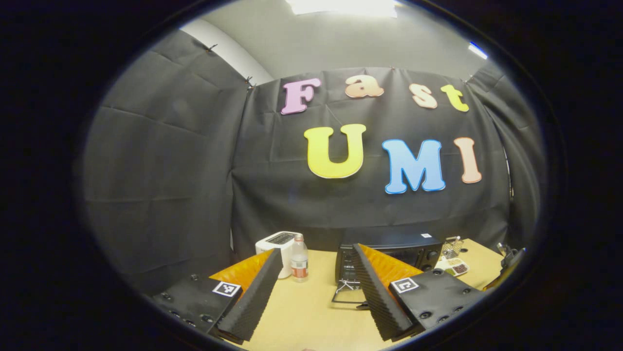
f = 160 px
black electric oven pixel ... (389, 251)
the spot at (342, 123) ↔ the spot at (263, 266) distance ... 91 centimetres.
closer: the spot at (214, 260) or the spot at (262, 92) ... The spot at (214, 260).
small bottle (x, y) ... (299, 261)
